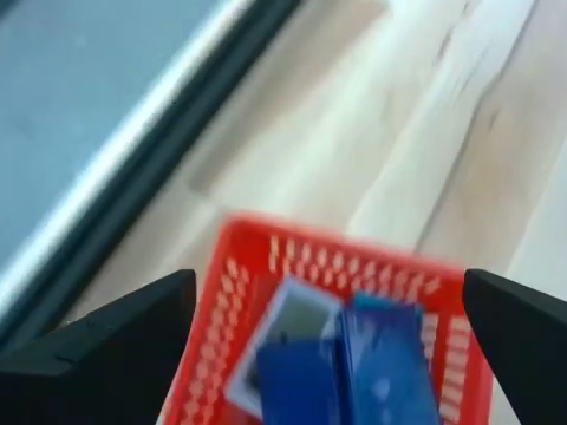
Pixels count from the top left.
Comparing point [384, 405] and point [132, 378], the more distant object is point [384, 405].
The distance of point [384, 405] from point [132, 378] is about 10.9 centimeters.
Point [424, 126] appears at a camera distance of 22.4 centimeters.
Of point [556, 286] and point [100, 332], the one farther from the camera is point [556, 286].
Point [32, 86] has a depth from the camera of 91.7 centimeters.
The distance of point [403, 90] from point [32, 86] is about 98.0 centimeters.
